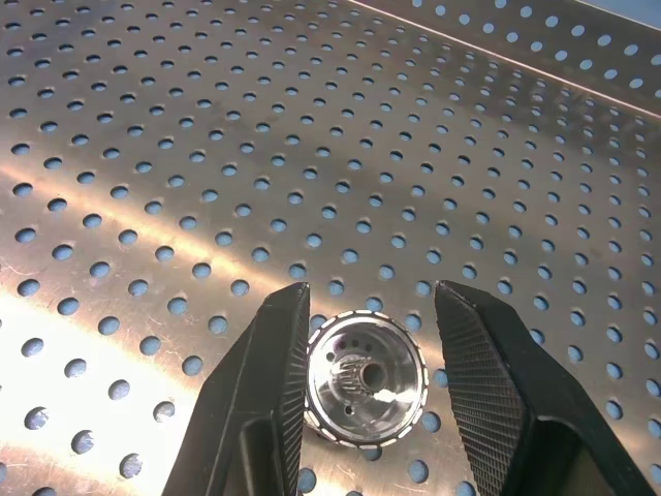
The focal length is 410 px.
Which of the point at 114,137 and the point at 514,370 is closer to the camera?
the point at 514,370

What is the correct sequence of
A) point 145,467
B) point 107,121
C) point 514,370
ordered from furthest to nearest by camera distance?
1. point 107,121
2. point 145,467
3. point 514,370

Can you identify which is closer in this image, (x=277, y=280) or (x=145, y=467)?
(x=145, y=467)

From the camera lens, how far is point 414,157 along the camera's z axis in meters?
0.207

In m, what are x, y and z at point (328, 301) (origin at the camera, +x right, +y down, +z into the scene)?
(0.001, 0.021, 0.160)

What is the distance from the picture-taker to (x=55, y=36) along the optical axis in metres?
0.210

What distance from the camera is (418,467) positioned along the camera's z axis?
133 mm

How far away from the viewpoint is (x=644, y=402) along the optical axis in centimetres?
15.7

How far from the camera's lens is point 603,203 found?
211 mm

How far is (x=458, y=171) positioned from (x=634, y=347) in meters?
0.108

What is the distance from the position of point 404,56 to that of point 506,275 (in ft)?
0.490

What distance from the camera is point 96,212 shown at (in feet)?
0.537

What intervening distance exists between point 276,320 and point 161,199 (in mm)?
113

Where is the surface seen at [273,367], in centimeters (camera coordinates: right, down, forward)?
(-0.9, 2.0, 6.8)

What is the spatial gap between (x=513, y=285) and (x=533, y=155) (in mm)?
86

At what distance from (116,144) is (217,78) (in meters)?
0.064

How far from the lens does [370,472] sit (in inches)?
5.12

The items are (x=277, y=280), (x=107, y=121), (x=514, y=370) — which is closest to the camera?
(x=514, y=370)

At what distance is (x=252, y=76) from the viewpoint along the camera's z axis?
217mm

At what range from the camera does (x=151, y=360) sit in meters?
0.139

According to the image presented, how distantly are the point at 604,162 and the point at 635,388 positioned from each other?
0.128 meters

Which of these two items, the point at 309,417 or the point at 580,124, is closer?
the point at 309,417

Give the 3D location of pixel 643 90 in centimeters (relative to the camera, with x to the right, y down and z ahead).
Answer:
(19.7, -9.7, 25.3)
